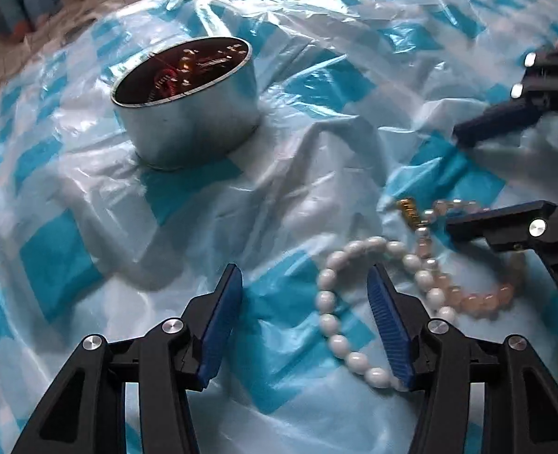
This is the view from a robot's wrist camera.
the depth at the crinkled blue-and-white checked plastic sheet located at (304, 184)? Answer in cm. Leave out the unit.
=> 15
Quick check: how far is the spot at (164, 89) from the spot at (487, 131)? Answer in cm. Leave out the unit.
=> 21
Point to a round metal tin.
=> (187, 105)
